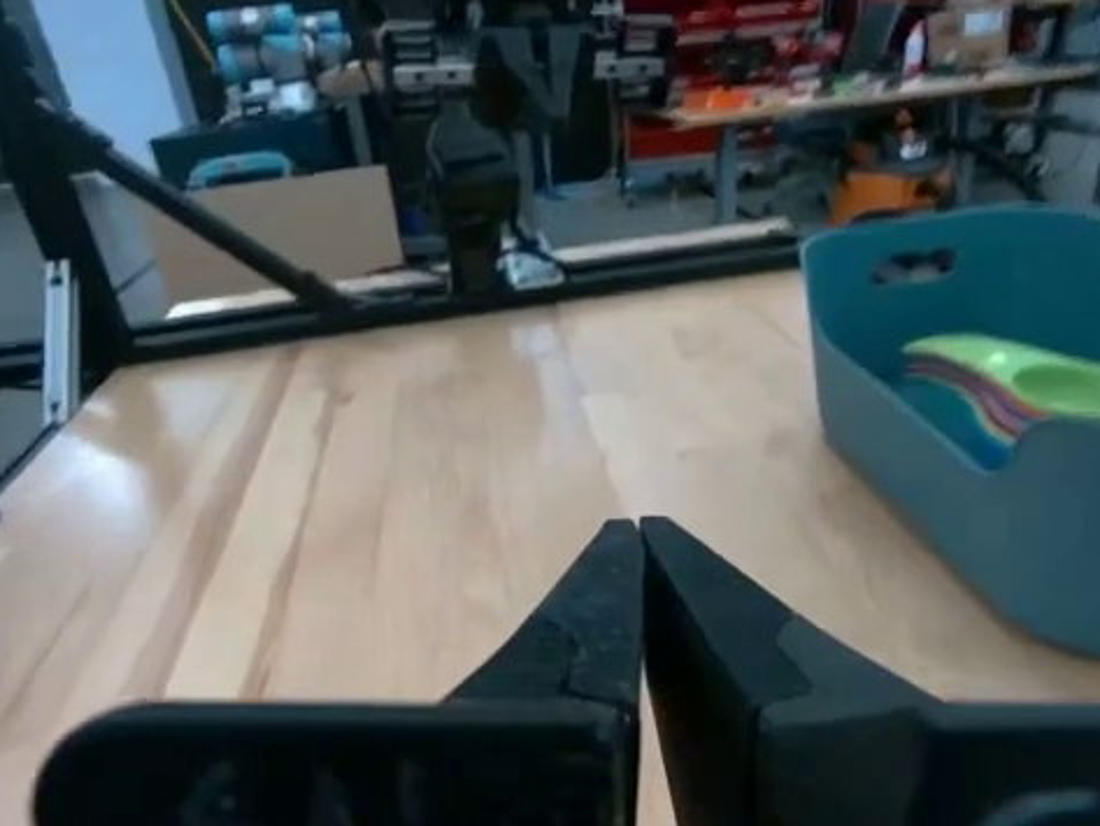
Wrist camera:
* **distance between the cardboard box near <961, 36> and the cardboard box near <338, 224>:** 298.3 centimeters.
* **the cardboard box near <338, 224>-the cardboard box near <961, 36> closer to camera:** The cardboard box near <338, 224>.
